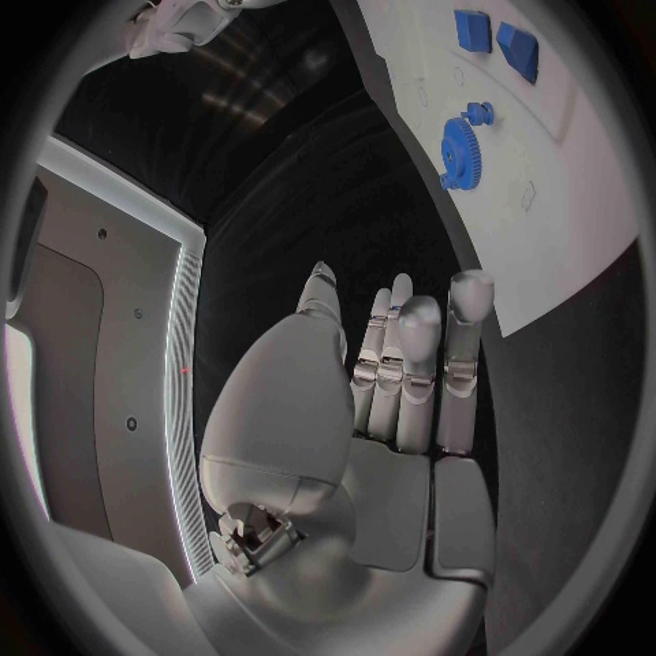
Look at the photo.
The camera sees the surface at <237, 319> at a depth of 89.2 cm.
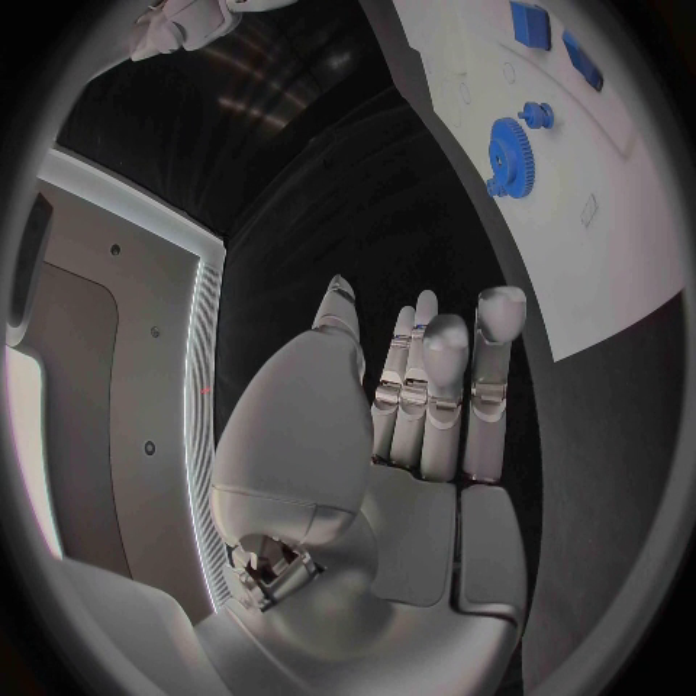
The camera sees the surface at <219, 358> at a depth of 117.1 cm.
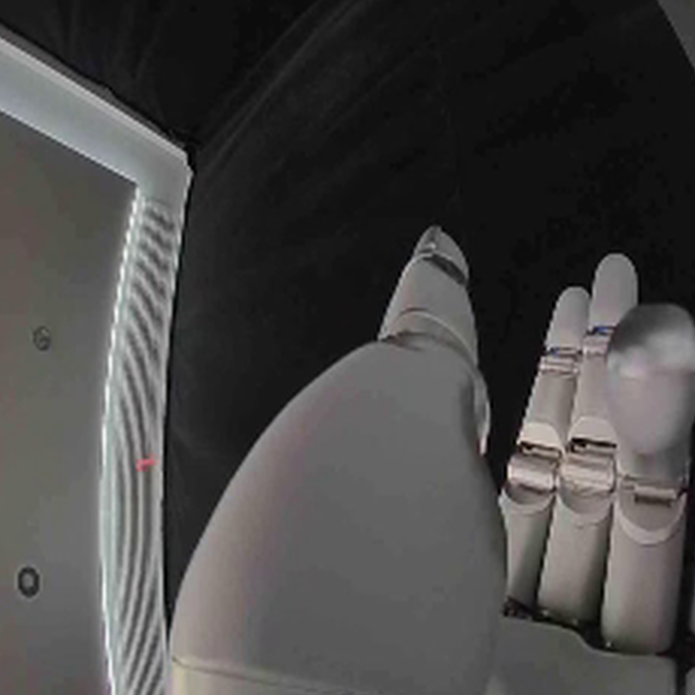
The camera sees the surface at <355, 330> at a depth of 75.8 cm.
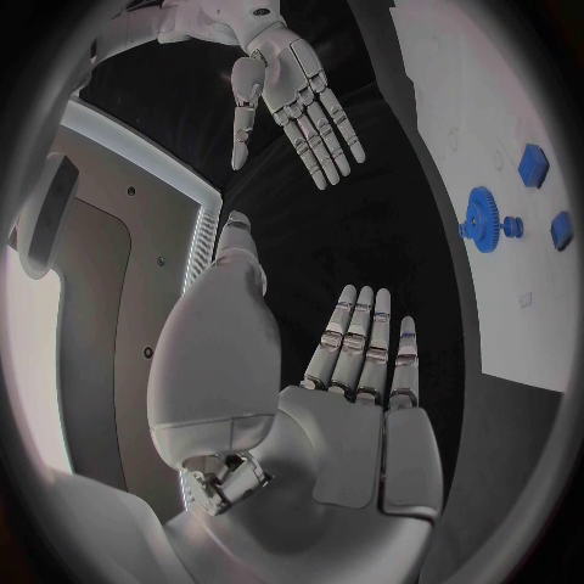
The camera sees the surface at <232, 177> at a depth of 138.3 cm.
